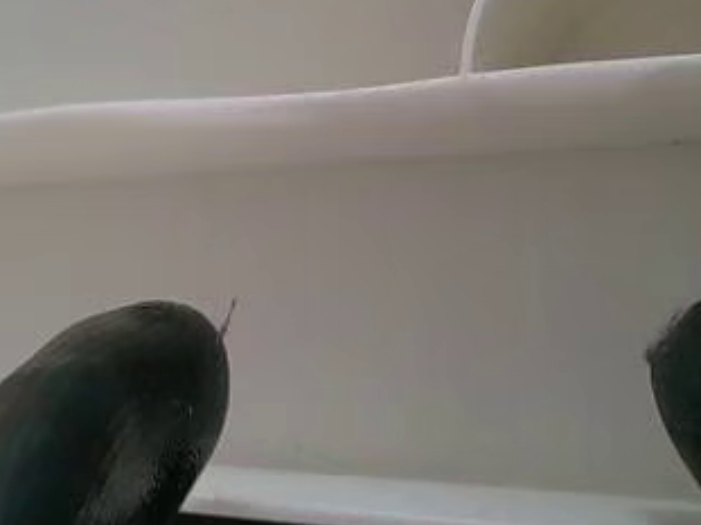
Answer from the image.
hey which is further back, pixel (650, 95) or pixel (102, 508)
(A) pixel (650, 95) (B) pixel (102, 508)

(A) pixel (650, 95)

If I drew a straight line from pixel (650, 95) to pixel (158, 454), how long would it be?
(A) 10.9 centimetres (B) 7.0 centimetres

(B) 7.0 centimetres

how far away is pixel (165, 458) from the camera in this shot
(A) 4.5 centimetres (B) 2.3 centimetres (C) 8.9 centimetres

(C) 8.9 centimetres

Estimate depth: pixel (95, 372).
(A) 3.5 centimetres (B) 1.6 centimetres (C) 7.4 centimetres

(C) 7.4 centimetres

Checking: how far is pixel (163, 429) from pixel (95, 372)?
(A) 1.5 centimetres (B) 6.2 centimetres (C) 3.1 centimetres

(A) 1.5 centimetres

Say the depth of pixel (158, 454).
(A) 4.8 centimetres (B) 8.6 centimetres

(B) 8.6 centimetres

